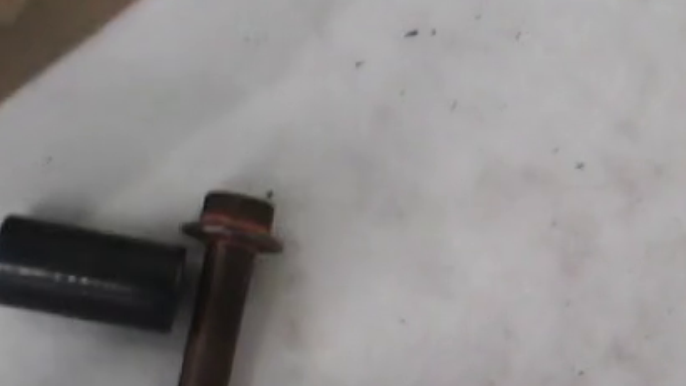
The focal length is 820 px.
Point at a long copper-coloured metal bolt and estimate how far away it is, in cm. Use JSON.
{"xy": [214, 319], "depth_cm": 15.9}
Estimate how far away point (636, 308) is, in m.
0.19
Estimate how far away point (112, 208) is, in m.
0.17
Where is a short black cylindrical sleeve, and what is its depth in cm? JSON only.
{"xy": [84, 274], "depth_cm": 15.2}
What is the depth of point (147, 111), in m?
0.17
